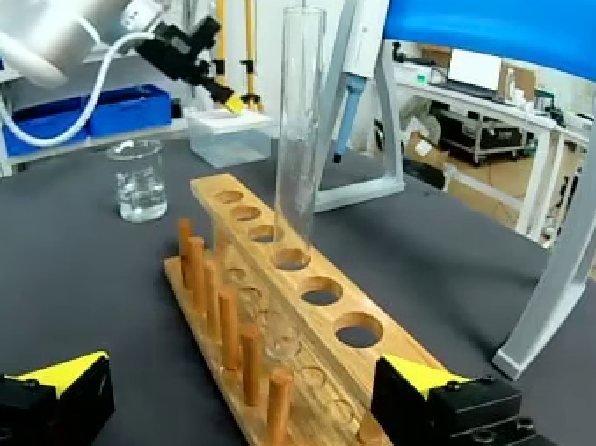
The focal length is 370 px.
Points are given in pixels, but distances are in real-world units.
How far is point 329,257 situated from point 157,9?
0.411m

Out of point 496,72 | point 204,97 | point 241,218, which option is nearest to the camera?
point 241,218

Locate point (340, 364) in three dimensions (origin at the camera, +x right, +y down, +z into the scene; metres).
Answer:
(0.018, 0.056, 0.139)

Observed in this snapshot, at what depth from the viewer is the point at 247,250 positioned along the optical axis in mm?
206

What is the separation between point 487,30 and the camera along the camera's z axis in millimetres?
234

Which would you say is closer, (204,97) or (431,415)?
(431,415)

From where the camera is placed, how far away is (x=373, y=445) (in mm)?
158

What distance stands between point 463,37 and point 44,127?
69.15 inches

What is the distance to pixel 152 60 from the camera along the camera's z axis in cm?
47.0

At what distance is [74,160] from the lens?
60.1 cm

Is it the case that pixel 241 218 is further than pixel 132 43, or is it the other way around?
pixel 132 43

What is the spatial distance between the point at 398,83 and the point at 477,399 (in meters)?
2.251

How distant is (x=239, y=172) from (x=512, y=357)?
0.432 m

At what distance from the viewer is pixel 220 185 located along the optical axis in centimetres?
28.5

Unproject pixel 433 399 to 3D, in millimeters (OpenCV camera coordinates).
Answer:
(33, 40, 75)

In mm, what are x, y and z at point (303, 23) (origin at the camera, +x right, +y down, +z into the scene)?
(5, -89, 149)

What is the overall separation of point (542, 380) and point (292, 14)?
0.945 feet

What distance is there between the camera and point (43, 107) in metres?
1.667

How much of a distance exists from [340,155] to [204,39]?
0.963 feet

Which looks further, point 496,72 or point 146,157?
point 496,72

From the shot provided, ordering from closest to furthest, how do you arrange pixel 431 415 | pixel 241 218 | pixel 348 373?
1. pixel 431 415
2. pixel 348 373
3. pixel 241 218

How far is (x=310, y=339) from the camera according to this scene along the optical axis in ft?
0.518

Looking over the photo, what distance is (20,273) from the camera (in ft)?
0.971
